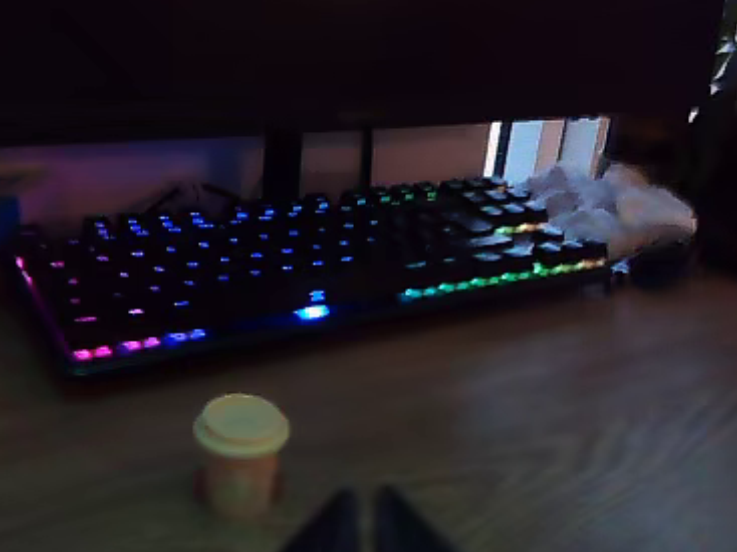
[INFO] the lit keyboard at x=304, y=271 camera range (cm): 49.3
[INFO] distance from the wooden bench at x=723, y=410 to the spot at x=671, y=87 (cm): 25.8
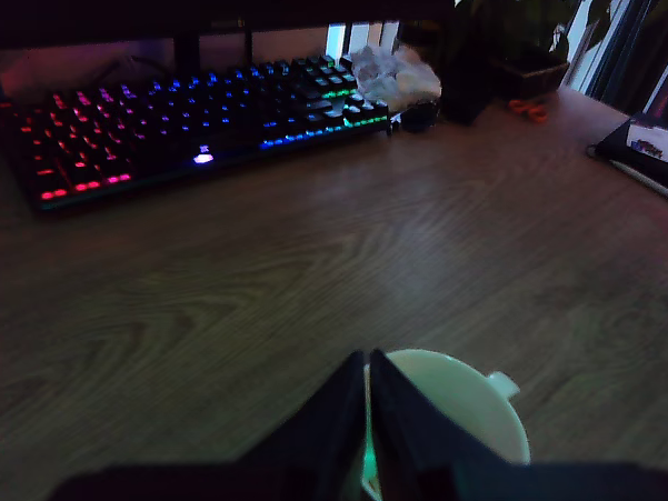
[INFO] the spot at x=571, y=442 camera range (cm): 30.6
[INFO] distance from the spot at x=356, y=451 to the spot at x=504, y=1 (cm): 66.6
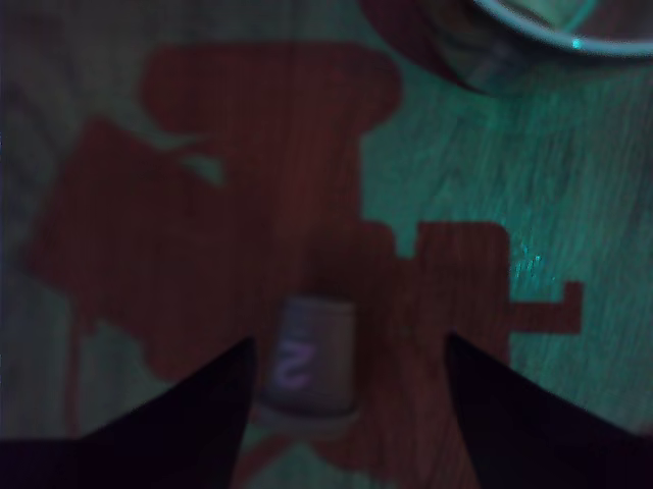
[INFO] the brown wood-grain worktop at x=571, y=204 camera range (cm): 15.7
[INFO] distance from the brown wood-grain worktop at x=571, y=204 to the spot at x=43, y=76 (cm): 20.2
